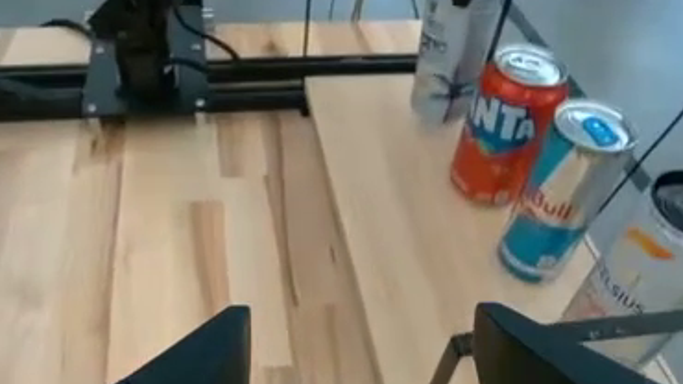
* **distance from camera to point (438, 168):** 54.6cm.
* **depth at point (174, 327):** 45.1cm.
* **point (181, 355) or point (218, 10) in front:** Point (181, 355).
* **point (277, 12) depth from viewpoint:** 247.9cm.
* **point (672, 19) depth estimate:** 281.9cm.
* **3D dist point (672, 19) to point (277, 12):** 180.0cm.
